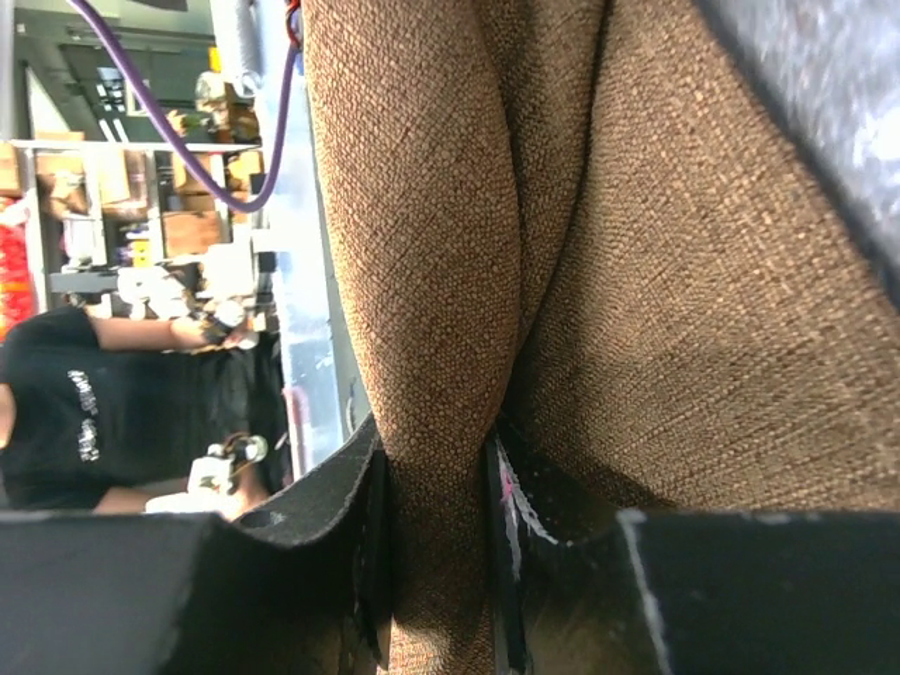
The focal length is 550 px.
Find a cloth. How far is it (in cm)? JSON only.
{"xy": [585, 242], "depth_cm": 10.3}
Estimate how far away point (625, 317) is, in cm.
9.6
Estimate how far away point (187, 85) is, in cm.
392.6
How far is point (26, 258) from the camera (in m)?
2.998
